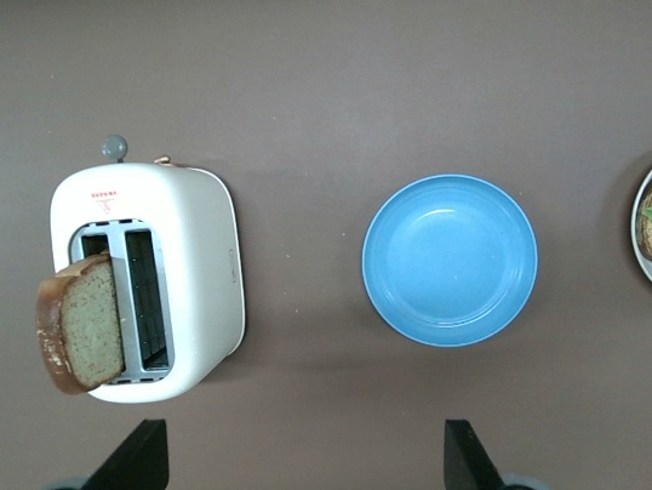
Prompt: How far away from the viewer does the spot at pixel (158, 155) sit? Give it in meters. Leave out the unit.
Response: 0.574

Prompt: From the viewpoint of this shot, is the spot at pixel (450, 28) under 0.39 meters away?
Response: No.

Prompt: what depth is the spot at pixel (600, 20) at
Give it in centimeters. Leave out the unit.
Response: 51.3

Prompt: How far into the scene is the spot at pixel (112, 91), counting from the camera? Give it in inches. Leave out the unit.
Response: 22.5

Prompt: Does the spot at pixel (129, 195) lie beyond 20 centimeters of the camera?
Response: Yes.

